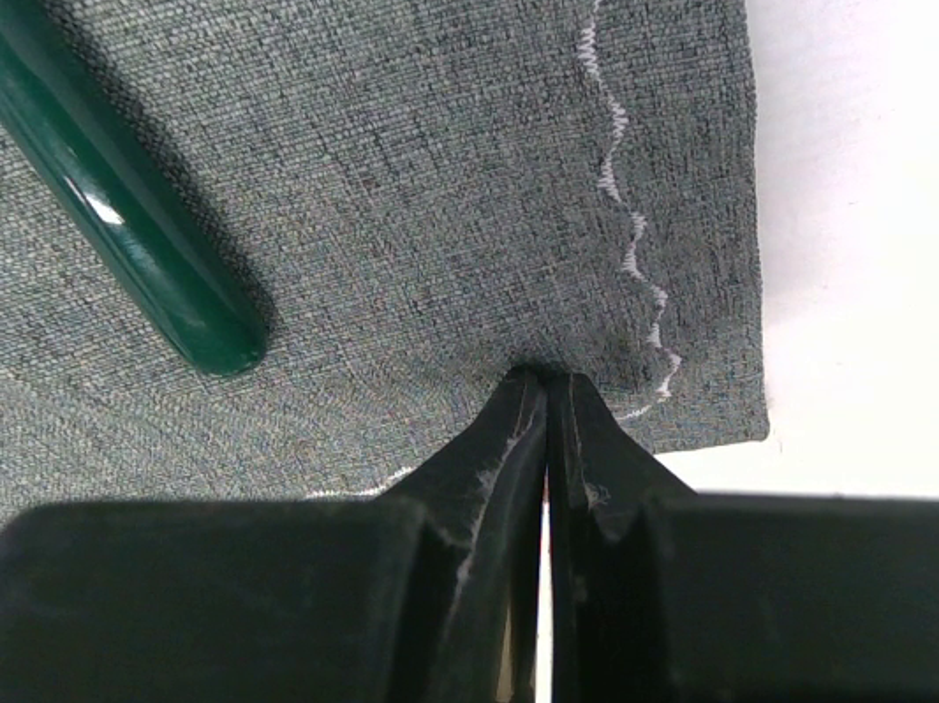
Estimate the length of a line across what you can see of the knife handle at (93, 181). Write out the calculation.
Real size ≈ 1.4 cm
Endpoints: (62, 205), (141, 147)
Size in pixels = sqrt((141 - 62)^2 + (205 - 147)^2) = 98 px
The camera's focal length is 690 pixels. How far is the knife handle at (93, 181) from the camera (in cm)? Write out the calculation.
Depth = focal length * real size / size in pixels = 690 * 1.4 / 98 = 9.9 cm
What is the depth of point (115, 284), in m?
0.12
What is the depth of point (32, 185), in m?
0.11
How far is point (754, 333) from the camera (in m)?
0.15
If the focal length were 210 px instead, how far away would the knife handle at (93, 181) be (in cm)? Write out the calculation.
Depth = focal length * real size / size in pixels = 210 * 1.4 / 98 = 3.0 cm
